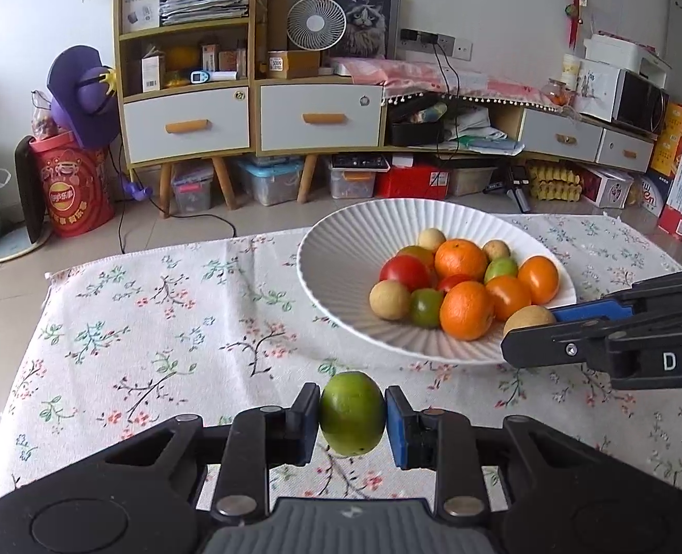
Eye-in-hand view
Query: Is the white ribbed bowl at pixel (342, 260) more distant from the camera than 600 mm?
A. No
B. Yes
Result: A
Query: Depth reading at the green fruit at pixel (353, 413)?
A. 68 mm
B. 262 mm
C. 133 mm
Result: C
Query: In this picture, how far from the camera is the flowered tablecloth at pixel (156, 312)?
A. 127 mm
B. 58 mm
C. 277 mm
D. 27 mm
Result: C
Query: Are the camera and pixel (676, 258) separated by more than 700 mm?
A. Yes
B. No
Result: A
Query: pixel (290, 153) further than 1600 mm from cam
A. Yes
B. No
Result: B
